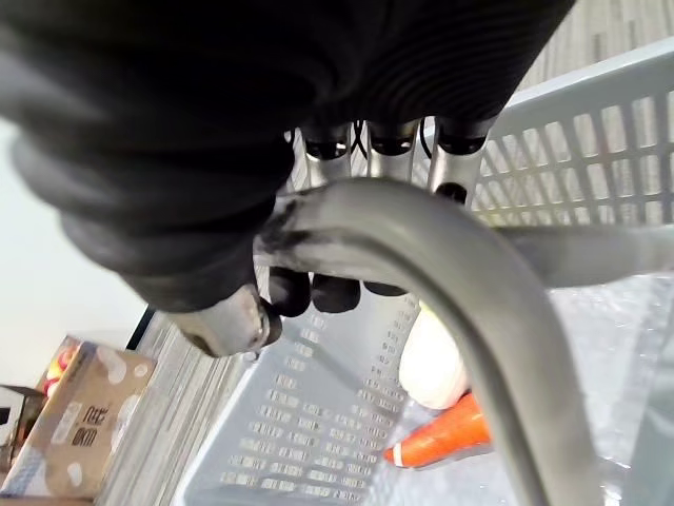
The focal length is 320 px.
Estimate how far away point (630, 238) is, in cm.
9.1
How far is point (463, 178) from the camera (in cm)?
12.5
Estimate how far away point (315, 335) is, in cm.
29.0
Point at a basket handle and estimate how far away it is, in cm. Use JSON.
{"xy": [443, 254], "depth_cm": 6.7}
